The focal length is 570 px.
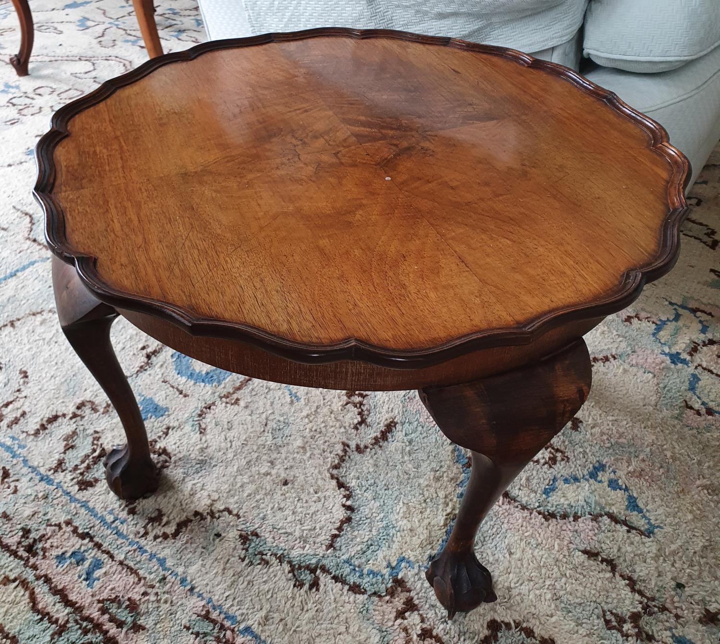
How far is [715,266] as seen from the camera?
3.67 ft

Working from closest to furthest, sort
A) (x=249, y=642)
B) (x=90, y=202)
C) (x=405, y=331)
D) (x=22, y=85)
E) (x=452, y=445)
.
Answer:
(x=405, y=331) < (x=90, y=202) < (x=249, y=642) < (x=452, y=445) < (x=22, y=85)

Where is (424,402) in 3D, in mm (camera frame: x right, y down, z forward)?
(54, 69, 487)

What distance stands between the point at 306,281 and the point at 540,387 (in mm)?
217

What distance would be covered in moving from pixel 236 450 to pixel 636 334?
688mm

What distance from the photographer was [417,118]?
0.66m

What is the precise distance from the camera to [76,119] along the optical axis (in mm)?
632

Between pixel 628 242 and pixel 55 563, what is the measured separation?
712 mm

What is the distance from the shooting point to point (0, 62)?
5.84 ft

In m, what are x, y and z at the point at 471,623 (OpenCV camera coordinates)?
(0.12, 0.34, 0.64)

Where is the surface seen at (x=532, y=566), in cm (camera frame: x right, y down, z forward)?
(21, 29, 69)

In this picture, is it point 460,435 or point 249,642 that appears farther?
point 249,642

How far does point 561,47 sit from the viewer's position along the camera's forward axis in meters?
0.97

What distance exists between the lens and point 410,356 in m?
0.40

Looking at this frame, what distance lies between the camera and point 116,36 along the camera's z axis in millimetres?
1942

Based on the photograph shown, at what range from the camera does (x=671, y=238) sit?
0.50 metres

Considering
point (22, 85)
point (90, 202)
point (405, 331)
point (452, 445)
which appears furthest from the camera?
point (22, 85)

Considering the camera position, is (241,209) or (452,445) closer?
(241,209)

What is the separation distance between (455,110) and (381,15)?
1.32 feet

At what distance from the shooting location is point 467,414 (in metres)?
0.48

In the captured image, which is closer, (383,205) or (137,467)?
(383,205)

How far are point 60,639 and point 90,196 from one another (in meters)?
0.47

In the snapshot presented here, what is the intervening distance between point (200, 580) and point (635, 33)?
1.01m
